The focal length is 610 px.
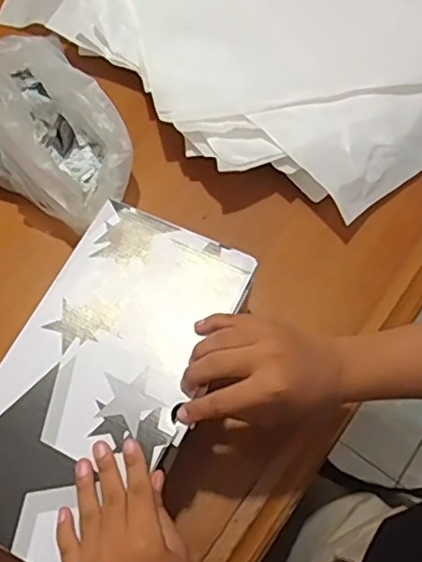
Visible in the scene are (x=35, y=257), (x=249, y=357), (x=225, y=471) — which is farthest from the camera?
(x=35, y=257)

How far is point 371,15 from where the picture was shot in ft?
2.257

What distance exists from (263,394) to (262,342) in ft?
0.125

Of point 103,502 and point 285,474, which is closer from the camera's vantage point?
point 103,502

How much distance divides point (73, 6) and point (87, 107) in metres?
0.184

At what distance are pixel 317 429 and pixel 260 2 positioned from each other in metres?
0.479

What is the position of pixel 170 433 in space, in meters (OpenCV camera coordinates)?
(-0.031, 0.114, 0.455)

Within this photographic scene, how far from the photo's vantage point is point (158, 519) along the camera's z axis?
41.8 cm

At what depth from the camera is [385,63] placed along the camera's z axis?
67.2cm

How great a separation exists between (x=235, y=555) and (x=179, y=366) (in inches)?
6.99

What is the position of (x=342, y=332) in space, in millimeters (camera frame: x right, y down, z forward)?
(126, 50, 601)

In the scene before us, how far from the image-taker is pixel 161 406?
1.521ft

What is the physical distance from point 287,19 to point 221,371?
17.85 inches

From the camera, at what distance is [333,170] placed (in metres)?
0.618

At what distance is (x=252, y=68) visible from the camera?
2.207 ft

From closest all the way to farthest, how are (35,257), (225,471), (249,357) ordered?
(249,357) → (225,471) → (35,257)

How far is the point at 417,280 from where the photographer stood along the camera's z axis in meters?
0.626

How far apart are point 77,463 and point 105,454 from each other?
2.3 centimetres

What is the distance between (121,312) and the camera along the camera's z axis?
49.2 centimetres

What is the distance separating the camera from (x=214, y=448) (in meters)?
0.548

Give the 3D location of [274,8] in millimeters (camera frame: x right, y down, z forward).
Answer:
(71, -311, 706)

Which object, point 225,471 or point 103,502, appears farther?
point 225,471

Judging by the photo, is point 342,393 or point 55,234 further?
point 55,234
